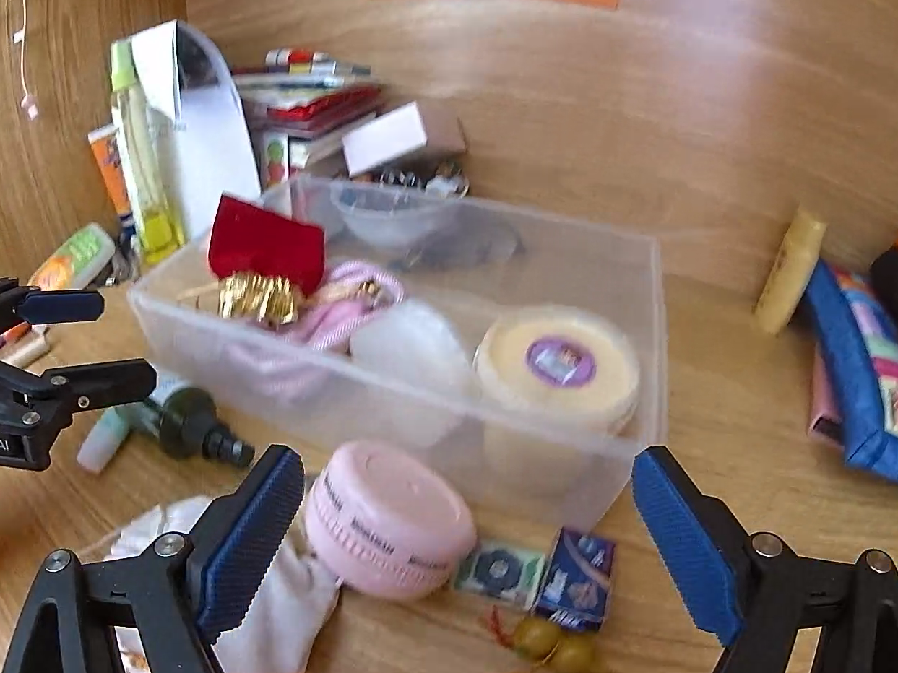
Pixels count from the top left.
[INFO] foreground pick, the pink case located at column 386, row 523 vs the purple label: the pink case
[INFO] the purple label aperture needed: 2.9 centimetres
[INFO] distance between the purple label located at column 563, row 363 and the pink case located at column 386, row 523: 9.2 centimetres
